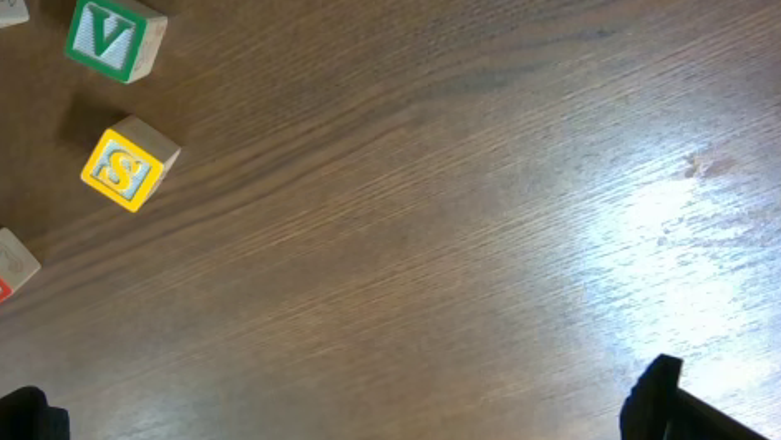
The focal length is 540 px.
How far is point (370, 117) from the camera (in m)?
0.267
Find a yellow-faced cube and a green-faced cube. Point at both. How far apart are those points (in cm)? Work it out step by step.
Yellow-faced cube: at (135, 153), depth ≈ 24.8 cm
Green-faced cube: at (116, 27), depth ≈ 22.6 cm
Difference in the image plane ≈ 5.0 cm
Depth difference = 24.8 − 22.6 = 2.2 cm
Total distance = √(difference in the image plane² + depth difference²) = √(5.0² + 2.2²) = 5.5 cm
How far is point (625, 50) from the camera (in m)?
0.250
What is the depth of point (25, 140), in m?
0.278
